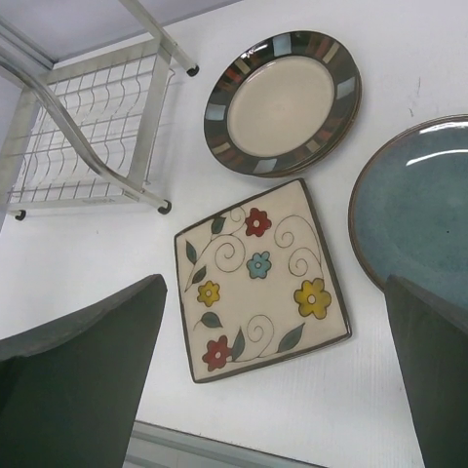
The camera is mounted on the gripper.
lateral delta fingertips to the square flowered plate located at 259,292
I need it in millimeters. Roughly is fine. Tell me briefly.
Just about 18 mm left.
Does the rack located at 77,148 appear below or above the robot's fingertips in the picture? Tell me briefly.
The rack located at 77,148 appears above the robot's fingertips in the picture.
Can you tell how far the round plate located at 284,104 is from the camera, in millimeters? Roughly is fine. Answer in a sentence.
It's roughly 522 mm from the lens.
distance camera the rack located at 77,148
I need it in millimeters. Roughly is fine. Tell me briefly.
463 mm or so.
